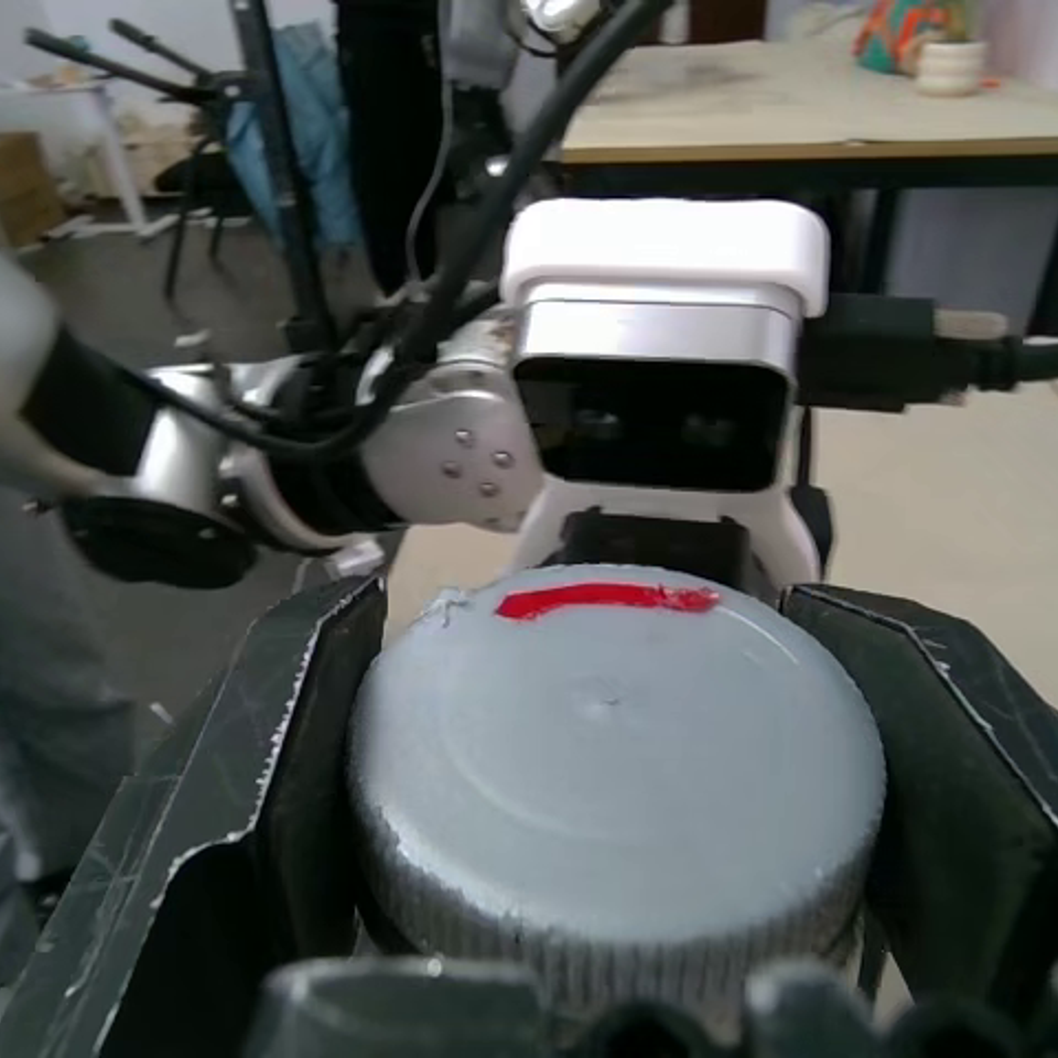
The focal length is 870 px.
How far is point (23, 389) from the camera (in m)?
0.244
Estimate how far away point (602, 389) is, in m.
0.123
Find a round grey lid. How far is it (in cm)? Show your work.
Position in the image: (620, 787)
Edge pixels: (351, 790), (882, 790)
Span in pixels = 882 - 351 = 531 px
Real span ≈ 4.3 cm
Depth = focal length × real span / span in pixels = 870 × 4.3 / 531 = 7.0 cm
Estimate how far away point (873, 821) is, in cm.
6.9
